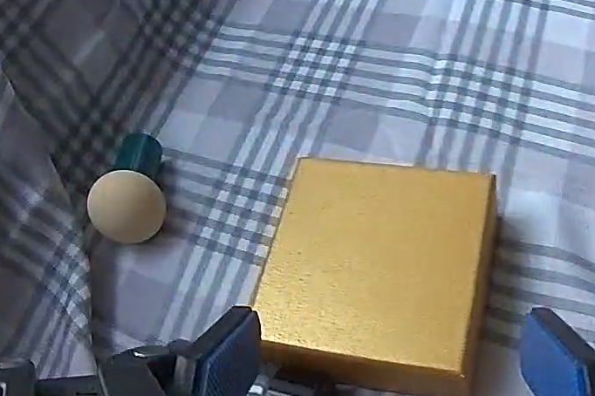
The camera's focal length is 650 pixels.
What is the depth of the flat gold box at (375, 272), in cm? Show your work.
Real span ≈ 8.5 cm
Endpoints: (267, 256), (487, 290)
Span in pixels = √((487 − 267)² + (290 − 256)²) = 223 px
Depth = focal length × real span ÷ span in pixels = 650 × 8.5 ÷ 223 = 24.8 cm
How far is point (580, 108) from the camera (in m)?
0.310
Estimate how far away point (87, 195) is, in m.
0.286
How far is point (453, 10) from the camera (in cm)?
36.3
